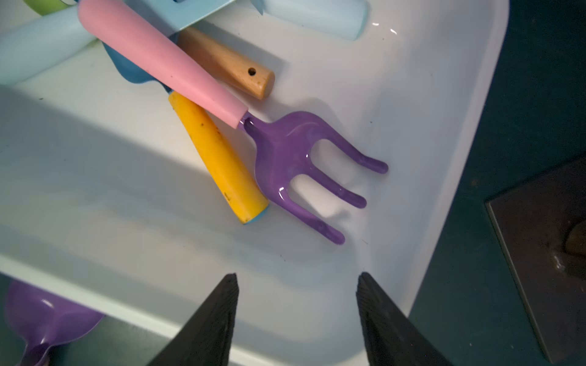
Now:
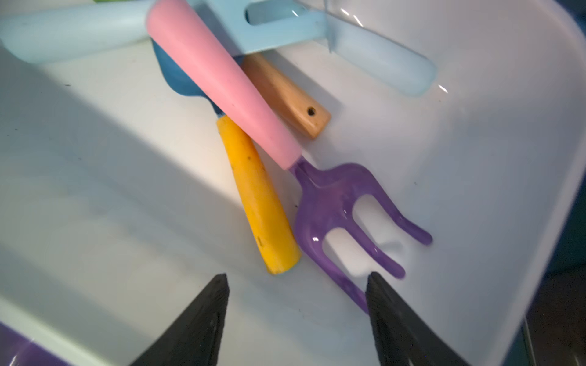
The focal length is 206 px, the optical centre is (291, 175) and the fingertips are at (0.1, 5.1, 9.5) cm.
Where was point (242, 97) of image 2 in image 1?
[178, 68]
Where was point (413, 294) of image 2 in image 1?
[375, 218]
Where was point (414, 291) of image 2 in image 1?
[375, 215]
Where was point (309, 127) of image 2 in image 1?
[253, 86]
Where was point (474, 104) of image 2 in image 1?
[409, 32]
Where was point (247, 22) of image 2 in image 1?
[174, 2]
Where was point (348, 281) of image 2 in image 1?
[320, 222]
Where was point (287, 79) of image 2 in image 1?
[224, 46]
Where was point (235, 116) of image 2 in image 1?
[179, 88]
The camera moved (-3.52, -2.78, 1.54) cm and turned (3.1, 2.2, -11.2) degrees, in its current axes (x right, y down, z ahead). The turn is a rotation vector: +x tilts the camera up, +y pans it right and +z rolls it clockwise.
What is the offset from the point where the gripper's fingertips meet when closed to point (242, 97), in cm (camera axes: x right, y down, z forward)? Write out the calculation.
Same point in image 1: (178, 68)
Lens distortion: small
Corrected for the turn = (178, 68) rotated by (-3.1, -2.2, 11.2) degrees = (193, 60)
Disparity in x = 193 − 242 = -49 px
Pixels from centre = 193 − 291 = -98 px
Depth = (focal length × move right − pixels from centre × move ahead) ÷ disparity = (206 × (-3.52) − (-98) × 1.54) ÷ (-49) = (-725.12 − (-150.92)) ÷ (-49) = -574.2 ÷ (-49) = 11.7 cm
Right of the camera ≈ -2.8 cm
Down from the camera ≈ -4.1 cm
From the fingertips = (right, down, depth) − fingertips = (-2.8, -4.1, 11.7) − (0.1, 5.1, 9.5) = (-2.9, -9.2, 2.2) cm
Between the fingers? no
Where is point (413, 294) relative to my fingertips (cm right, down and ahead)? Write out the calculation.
Same point in image 1: (375, 218)
Lens distortion: small
Corrected for the turn = (375, 218) rotated by (-3.1, -2.2, 11.2) degrees = (356, 244)
Disparity in x = 356 − 413 = -57 px
Pixels from centre = 356 − 291 = 65 px
Depth = (focal length × move right − pixels from centre × move ahead) ÷ disparity = (206 × (-3.52) − 65 × 1.54) ÷ (-57) = (-725.12 − 100.1) ÷ (-57) = -825.22 ÷ (-57) = 14.5 cm
Right of the camera ≈ 8.6 cm
Down from the camera ≈ 7.9 cm
From the fingertips = (right, down, depth) − fingertips = (8.6, 7.9, 14.5) − (0.1, 5.1, 9.5) = (8.5, 2.8, 5.0) cm
Between the fingers? no
